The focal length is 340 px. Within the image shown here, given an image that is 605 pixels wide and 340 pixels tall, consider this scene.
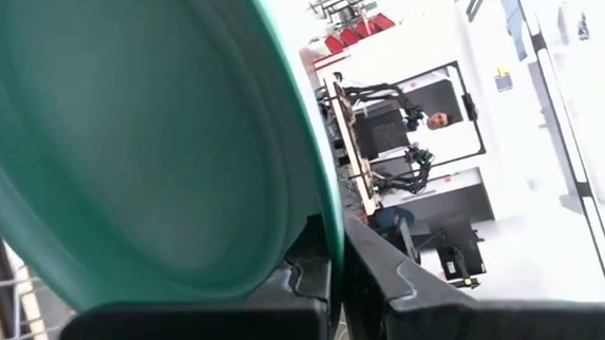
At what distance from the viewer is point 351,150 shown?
2992 mm

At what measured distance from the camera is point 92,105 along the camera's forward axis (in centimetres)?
14.4

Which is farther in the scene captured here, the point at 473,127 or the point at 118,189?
the point at 473,127

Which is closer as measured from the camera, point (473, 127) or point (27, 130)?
point (27, 130)

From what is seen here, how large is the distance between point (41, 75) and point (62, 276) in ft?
0.318

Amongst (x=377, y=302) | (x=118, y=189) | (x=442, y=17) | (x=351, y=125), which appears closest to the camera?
(x=377, y=302)

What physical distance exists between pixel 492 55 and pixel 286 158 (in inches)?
184.48

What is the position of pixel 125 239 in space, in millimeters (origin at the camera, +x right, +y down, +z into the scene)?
(-89, 35, 169)

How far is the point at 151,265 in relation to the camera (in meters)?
0.167

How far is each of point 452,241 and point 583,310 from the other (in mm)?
3342

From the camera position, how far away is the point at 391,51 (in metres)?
4.482

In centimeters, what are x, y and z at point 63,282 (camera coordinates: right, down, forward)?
(-11.9, 5.6, 16.5)

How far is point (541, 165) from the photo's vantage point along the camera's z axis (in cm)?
370.1

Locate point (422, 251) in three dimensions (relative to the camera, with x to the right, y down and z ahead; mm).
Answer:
(1095, 745, 3131)

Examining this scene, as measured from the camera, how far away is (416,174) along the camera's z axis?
342.9 centimetres

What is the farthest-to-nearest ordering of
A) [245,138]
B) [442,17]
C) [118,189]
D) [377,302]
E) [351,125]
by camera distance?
[442,17]
[351,125]
[118,189]
[245,138]
[377,302]

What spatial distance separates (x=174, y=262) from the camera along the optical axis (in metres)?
0.161

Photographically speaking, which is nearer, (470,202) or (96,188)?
(96,188)

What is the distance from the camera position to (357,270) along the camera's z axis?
0.075m

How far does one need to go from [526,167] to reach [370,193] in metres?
1.963

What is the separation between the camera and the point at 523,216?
3726 mm

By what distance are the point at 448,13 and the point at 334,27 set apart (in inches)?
56.48

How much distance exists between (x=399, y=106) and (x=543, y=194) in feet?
6.116
